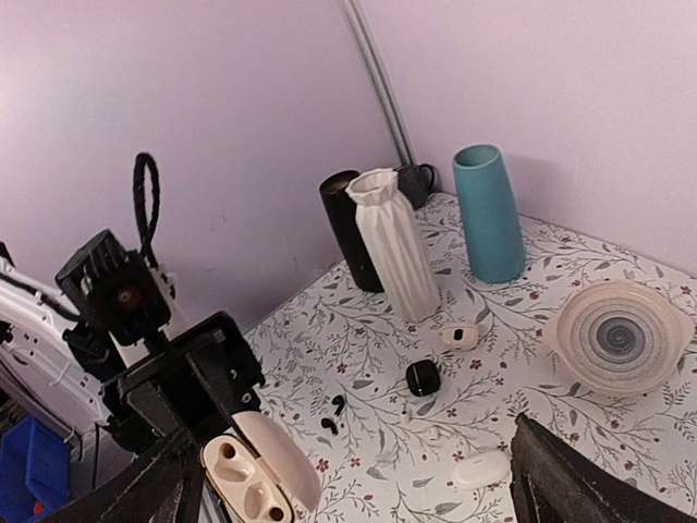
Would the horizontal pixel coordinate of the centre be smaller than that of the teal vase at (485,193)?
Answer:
yes
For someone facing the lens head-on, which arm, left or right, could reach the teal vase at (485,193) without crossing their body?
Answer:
left
